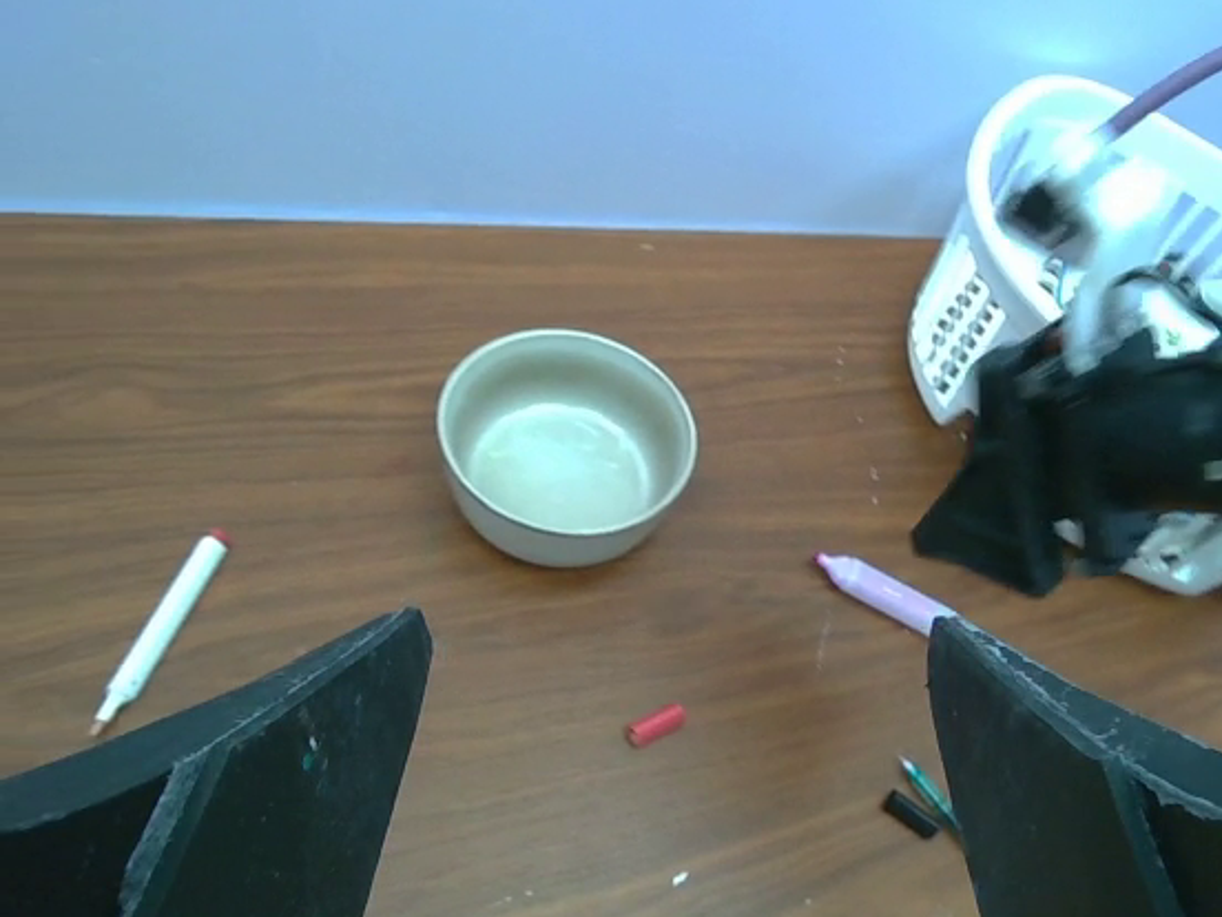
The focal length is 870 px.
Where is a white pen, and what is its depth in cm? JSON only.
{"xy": [204, 559], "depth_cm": 44.2}
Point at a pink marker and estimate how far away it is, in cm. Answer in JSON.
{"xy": [868, 585], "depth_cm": 53.7}
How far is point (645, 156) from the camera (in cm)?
64.5
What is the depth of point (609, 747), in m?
0.451
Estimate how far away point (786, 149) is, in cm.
67.5
